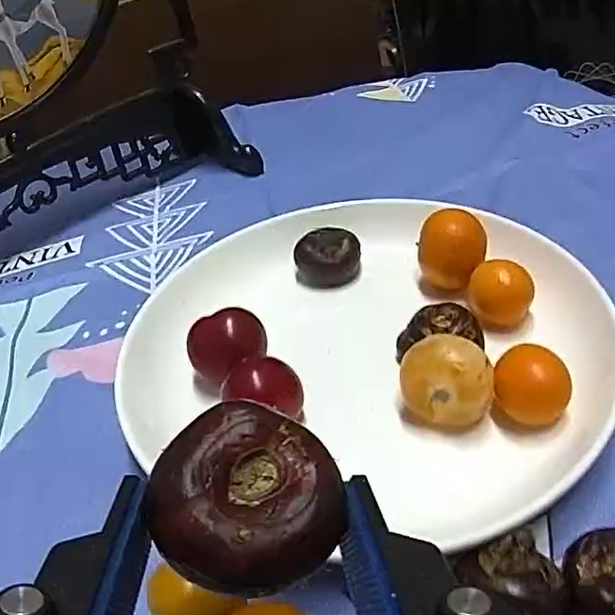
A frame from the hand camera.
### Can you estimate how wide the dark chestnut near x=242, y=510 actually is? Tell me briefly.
About 3.9cm across.

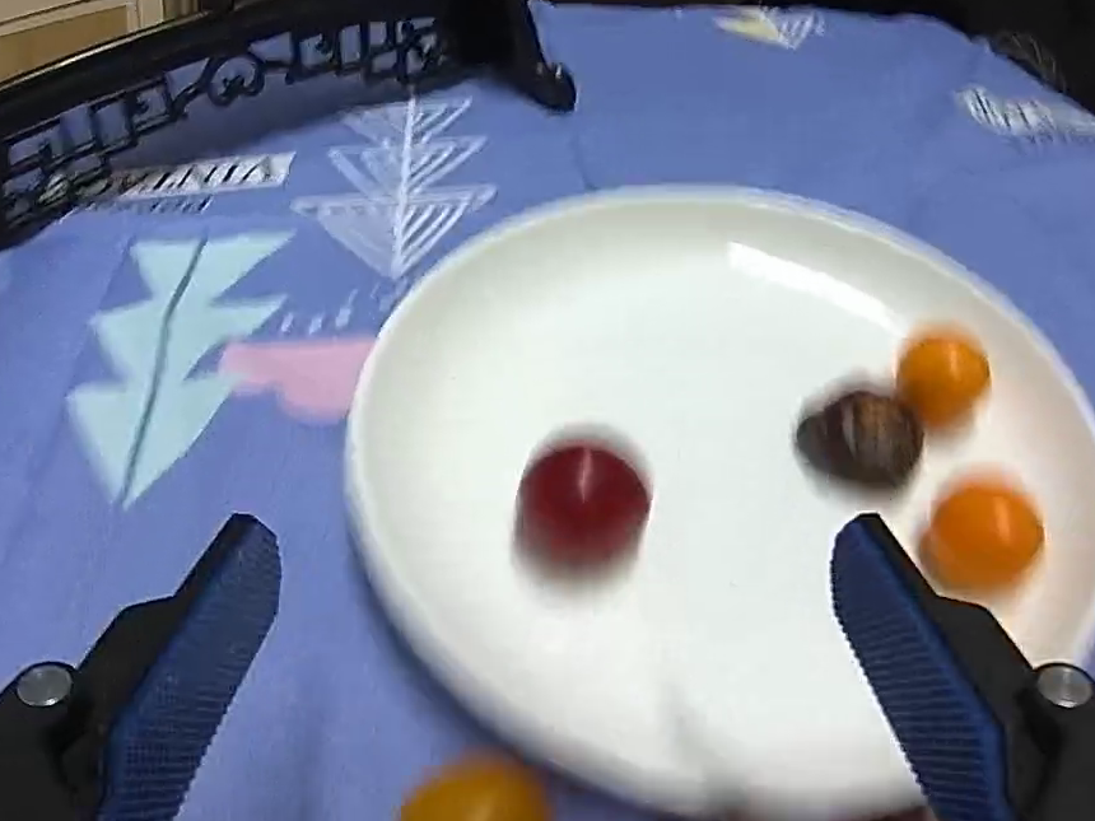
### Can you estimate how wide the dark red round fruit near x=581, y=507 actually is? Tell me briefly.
About 3.6cm across.

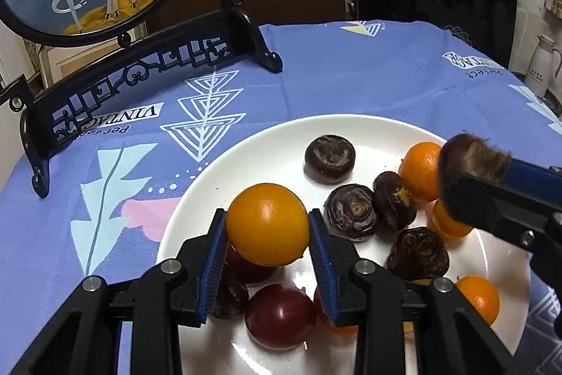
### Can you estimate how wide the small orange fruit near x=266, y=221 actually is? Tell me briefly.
About 3.5cm across.

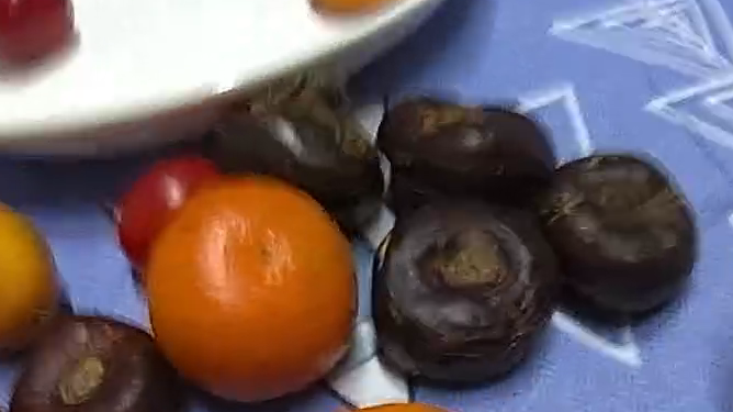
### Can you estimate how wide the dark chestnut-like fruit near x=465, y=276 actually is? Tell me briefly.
About 3.8cm across.

